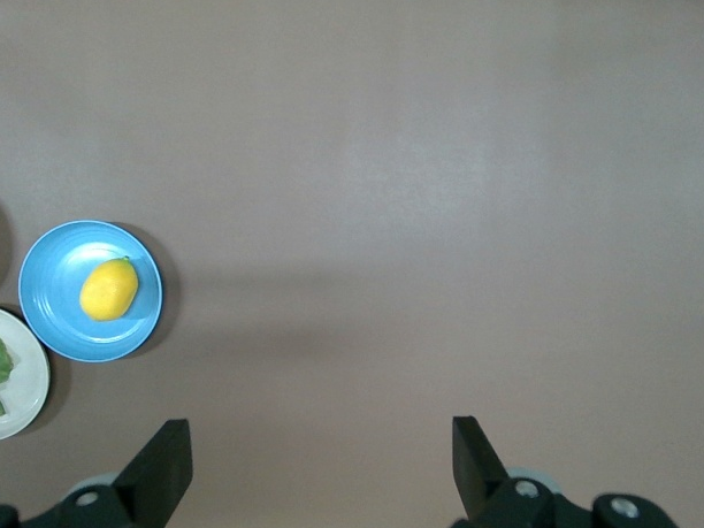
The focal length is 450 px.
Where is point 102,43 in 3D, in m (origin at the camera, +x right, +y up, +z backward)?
(-0.349, 0.310, -0.616)

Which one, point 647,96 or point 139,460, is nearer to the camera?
point 139,460

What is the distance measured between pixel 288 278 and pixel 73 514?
54.4 centimetres

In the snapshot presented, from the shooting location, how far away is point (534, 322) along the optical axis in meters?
0.639

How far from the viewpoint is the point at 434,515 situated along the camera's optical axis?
668 mm

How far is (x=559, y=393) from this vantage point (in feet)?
2.124

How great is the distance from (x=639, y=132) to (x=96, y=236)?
2.553 feet

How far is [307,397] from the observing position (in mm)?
655

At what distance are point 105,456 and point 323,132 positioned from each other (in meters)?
0.582

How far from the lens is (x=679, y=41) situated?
60.0cm

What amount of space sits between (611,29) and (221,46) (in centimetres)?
53.7

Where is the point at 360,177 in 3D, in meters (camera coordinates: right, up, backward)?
(0.012, 0.121, -0.626)

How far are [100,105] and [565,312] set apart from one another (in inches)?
28.54

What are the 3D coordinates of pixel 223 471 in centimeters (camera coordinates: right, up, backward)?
(-19.3, -31.2, -66.9)

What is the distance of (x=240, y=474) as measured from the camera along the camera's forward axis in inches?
26.33

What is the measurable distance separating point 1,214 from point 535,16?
2.646 feet

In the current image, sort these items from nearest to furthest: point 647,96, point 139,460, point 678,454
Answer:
point 139,460 < point 647,96 < point 678,454

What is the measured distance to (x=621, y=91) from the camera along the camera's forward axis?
23.93 inches

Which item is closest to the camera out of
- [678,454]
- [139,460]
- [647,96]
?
[139,460]

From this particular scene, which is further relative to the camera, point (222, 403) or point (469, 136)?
point (222, 403)

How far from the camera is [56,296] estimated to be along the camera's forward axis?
2.079 feet

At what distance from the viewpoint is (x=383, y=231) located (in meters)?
0.632
